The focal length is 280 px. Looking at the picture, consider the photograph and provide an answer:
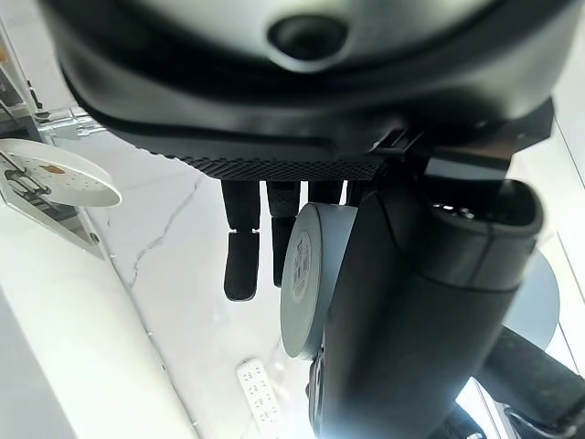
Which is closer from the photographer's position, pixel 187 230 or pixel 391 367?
pixel 391 367

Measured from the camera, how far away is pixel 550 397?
87 millimetres

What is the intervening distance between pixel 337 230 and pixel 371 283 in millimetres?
41

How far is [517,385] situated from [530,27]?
0.351 ft

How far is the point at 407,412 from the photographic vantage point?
7.1cm

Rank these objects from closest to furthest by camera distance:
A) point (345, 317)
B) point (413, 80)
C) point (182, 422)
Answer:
point (413, 80) < point (345, 317) < point (182, 422)

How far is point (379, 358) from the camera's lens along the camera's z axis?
67mm

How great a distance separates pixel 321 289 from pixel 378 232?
41 millimetres

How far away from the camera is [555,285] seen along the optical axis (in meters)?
0.121

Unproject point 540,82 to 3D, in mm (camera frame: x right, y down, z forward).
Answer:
(42, -27, 49)

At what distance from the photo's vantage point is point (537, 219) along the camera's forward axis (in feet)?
0.173

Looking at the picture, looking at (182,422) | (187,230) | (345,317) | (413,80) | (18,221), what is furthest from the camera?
(187,230)

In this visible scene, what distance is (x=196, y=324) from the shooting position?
697 millimetres

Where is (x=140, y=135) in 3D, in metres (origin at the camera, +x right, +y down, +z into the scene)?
(-0.037, -0.021, 0.061)

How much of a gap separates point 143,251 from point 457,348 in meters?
0.756

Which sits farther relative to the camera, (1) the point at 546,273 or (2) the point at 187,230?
(2) the point at 187,230

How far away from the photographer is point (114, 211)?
670mm

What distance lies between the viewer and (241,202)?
0.147 metres

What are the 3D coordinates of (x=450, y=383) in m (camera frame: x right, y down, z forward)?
(0.035, 0.037, 0.067)

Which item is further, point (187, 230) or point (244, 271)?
point (187, 230)

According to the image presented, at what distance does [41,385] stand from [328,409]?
0.241 metres

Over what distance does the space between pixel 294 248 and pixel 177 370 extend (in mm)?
690

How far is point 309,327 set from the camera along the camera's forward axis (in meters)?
0.101
